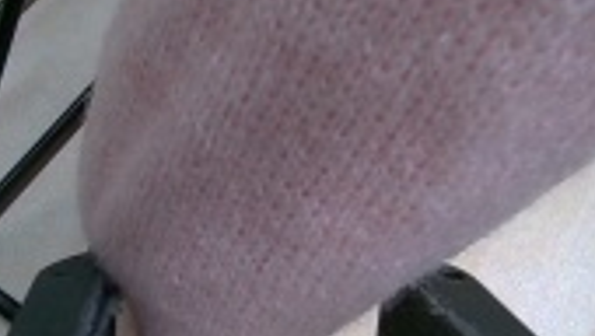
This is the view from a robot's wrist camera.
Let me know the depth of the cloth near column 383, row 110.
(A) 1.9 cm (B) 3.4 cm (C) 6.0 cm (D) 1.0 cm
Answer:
C
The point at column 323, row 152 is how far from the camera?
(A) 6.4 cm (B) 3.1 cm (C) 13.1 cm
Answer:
A
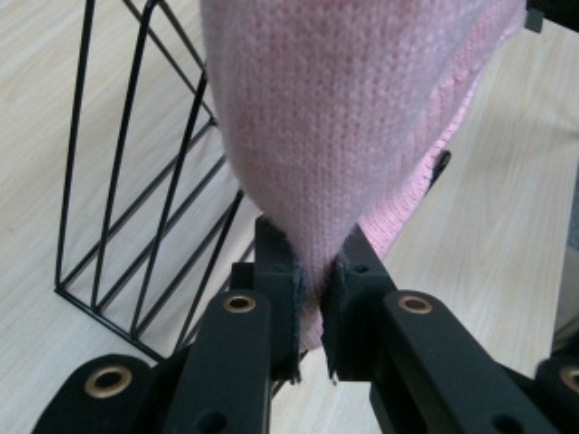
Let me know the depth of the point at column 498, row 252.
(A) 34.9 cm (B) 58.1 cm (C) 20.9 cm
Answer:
A
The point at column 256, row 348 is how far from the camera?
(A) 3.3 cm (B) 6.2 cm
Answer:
B
